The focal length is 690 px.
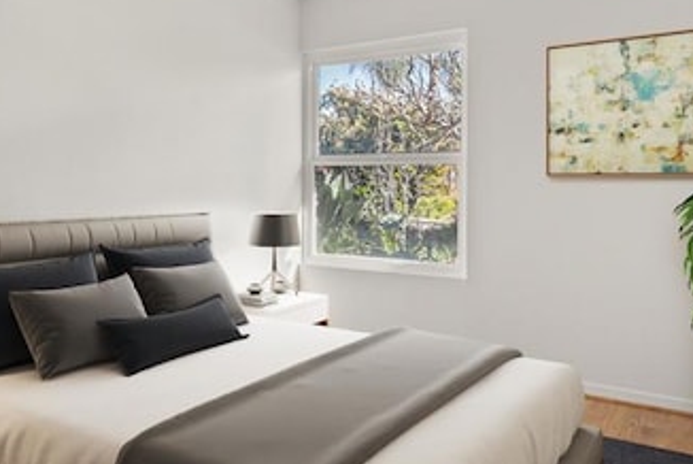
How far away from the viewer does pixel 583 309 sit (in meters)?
4.29

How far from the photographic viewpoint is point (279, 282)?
4767 mm

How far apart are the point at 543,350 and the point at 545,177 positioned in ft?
3.45

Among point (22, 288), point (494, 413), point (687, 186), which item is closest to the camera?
point (494, 413)

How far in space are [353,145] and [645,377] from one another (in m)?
2.39

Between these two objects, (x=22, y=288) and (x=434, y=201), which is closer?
(x=22, y=288)

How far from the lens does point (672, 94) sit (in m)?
3.97

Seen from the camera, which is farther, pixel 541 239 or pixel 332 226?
pixel 332 226

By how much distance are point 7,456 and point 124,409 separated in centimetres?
40

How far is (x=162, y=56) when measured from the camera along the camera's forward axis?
3.89 m

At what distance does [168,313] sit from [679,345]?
2.81 meters

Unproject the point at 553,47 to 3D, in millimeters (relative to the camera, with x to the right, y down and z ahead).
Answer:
(1229, -1117, 4244)

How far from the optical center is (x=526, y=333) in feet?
14.7

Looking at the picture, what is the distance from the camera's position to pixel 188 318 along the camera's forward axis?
9.54 ft

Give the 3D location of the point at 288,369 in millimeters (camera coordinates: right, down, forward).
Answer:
(-227, 505, 2583)

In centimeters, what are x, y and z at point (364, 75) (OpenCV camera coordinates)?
(12, -116, 505)

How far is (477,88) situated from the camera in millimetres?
4535

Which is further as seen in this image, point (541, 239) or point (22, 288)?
point (541, 239)

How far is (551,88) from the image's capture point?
4268 mm

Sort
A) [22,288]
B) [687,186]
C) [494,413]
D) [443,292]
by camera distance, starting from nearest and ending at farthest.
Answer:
1. [494,413]
2. [22,288]
3. [687,186]
4. [443,292]

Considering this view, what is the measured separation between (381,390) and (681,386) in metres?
2.46

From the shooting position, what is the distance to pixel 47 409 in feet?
7.05

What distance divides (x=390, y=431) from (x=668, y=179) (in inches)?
108
